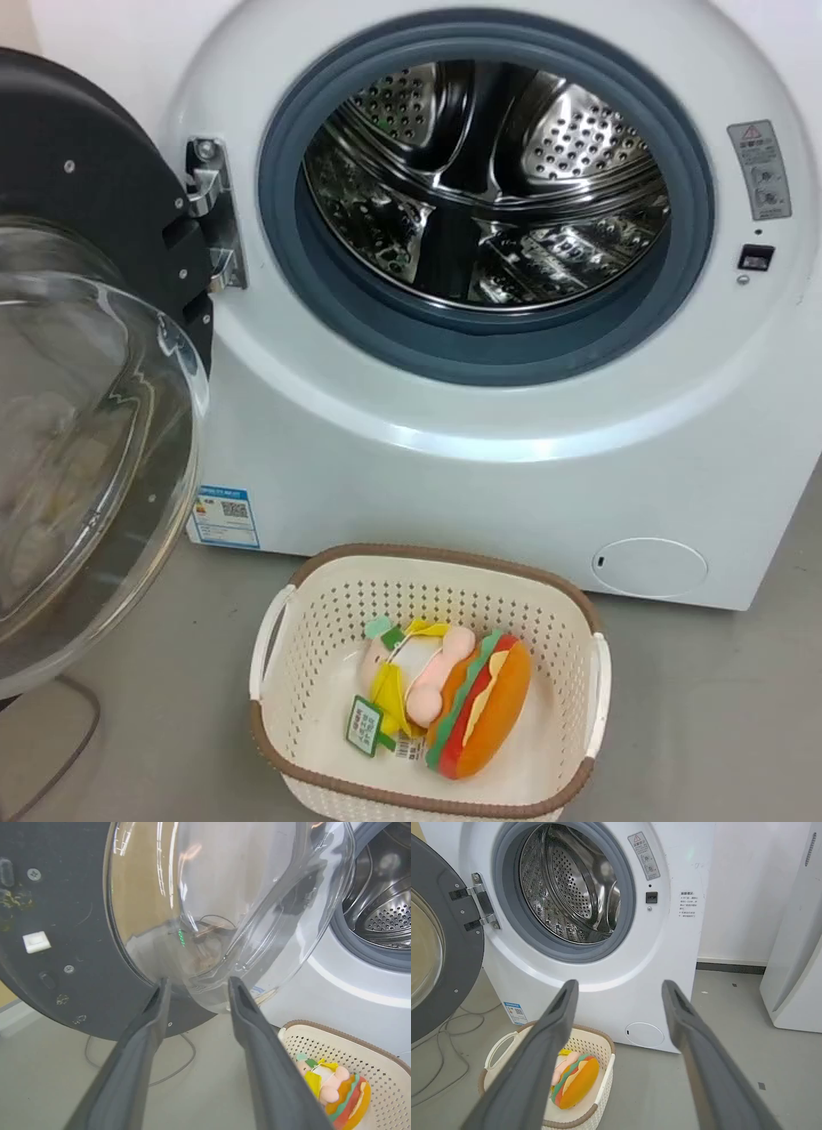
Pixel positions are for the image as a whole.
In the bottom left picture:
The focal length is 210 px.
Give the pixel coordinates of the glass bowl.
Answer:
(231,907)

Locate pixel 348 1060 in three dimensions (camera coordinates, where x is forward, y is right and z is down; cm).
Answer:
(52.3, 35.9, 21.3)

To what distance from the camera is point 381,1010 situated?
19.12 inches

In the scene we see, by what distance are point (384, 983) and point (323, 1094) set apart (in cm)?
28.7

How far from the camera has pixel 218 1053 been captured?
634 mm

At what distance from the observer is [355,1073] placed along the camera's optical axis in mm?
523

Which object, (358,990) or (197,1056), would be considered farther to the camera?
(197,1056)

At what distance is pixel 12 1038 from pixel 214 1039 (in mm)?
633

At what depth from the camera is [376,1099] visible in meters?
0.484

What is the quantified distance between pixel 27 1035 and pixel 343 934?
3.056 ft

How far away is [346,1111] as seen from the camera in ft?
1.418

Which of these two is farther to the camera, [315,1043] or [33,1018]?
[33,1018]

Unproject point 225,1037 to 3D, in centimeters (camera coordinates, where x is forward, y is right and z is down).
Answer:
(68.0, 6.1, 19.7)

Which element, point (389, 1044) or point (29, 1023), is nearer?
point (389, 1044)

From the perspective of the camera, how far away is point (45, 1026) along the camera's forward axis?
675 millimetres

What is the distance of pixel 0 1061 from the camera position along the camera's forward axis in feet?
1.861

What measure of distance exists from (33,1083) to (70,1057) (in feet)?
0.328

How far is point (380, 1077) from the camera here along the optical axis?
487 mm
